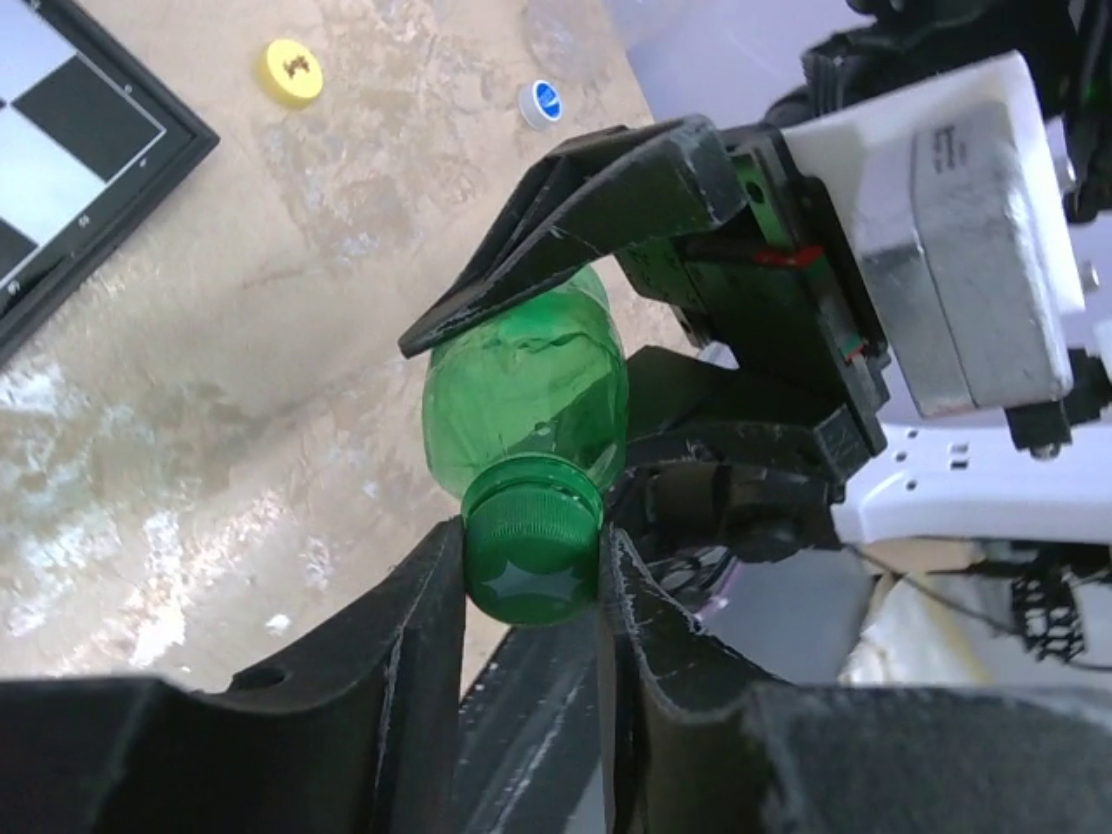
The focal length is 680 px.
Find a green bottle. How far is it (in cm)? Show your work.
Pixel: (527, 391)
Edge pixels: (441, 483), (624, 429)
Size in the image = sqrt((624 - 441)^2 + (483 - 429)^2) = 191 px
True size ≈ 5.3 cm
Depth = focal length * true size / size in the image = 680 * 5.3 / 191 = 18.9 cm
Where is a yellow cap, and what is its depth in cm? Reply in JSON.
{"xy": [291, 73], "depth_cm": 32.9}
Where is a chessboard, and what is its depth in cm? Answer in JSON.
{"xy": [98, 139], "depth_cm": 25.2}
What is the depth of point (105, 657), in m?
0.249
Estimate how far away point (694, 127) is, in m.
0.138
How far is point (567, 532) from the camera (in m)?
0.137
